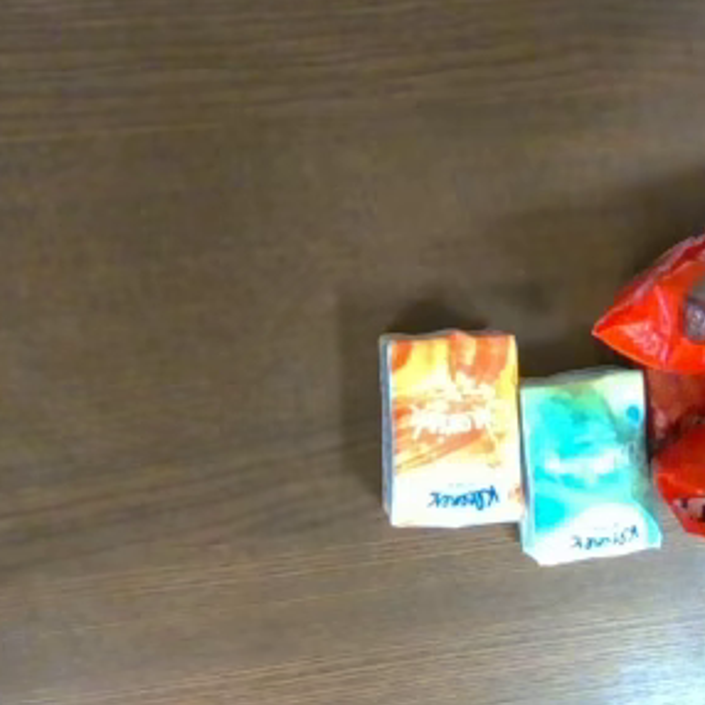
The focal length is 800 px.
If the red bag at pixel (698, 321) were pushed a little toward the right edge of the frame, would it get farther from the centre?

Yes

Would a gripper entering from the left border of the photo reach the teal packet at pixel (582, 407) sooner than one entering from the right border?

No

